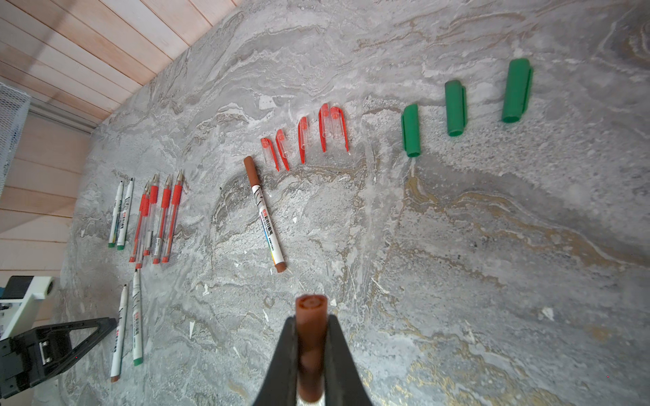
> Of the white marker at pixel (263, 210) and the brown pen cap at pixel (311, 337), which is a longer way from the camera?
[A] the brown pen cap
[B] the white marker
[B]
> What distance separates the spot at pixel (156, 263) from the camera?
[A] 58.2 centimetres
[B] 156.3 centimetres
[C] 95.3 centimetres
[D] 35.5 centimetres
[D]
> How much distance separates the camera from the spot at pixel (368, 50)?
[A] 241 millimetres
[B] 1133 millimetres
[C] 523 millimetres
[A]
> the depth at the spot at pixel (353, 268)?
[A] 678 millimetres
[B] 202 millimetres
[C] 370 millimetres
[B]
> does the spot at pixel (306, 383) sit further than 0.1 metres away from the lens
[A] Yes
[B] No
[B]
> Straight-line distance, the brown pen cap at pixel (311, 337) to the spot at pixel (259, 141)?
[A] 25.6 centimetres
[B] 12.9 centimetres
[A]
